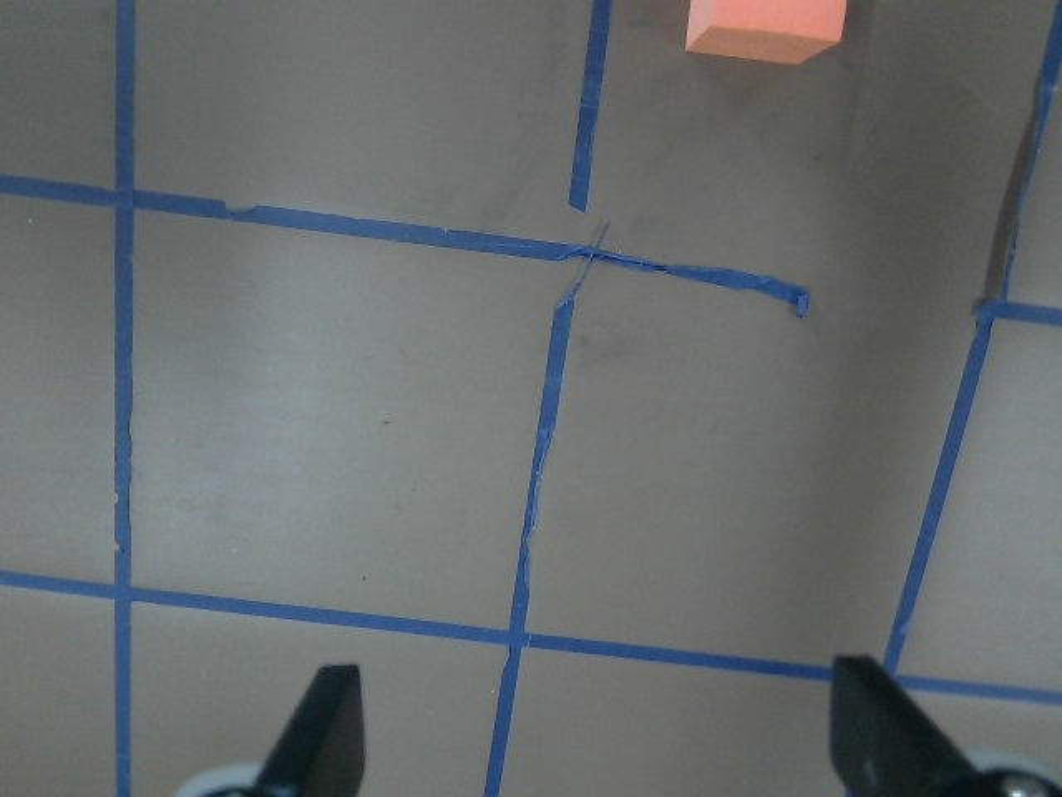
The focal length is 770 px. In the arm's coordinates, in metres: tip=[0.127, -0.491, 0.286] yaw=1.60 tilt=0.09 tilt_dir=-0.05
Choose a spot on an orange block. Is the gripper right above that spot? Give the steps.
Orange block: pixel (784, 32)
Spot straight below the gripper: (560, 406)
Offset right in the picture ≈ 0.100 m
Offset up in the picture ≈ 0.184 m
Picture right, in the arm's axes = (cos(yaw), sin(yaw)) = (cos(1.60), sin(1.60)) = (-0.029, 1.000)
Picture up, in the arm's axes = (-sin(yaw), cos(yaw)) = (-1.000, -0.029)
Move = offset right × picture right + offset up × picture up = 0.100 × (-0.029, 1.000) + 0.184 × (-1.000, -0.029) = (-0.187, 0.095) m
New position = tip + move = (0.127, -0.491) + (-0.187, 0.095) = (-0.060, -0.396) m
Distance to move = √((-0.187)² + 0.095²) = 0.210 m
Lined up (within 0.02 m)? 0.210 ≥ 0.02, so no
